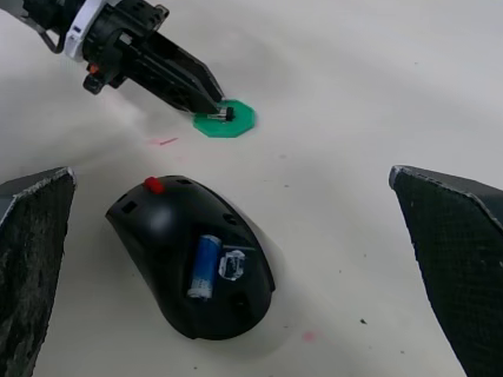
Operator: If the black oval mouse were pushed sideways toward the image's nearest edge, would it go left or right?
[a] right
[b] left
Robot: [b] left
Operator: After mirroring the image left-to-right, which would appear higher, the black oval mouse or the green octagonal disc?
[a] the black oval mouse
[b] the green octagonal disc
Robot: [b] the green octagonal disc
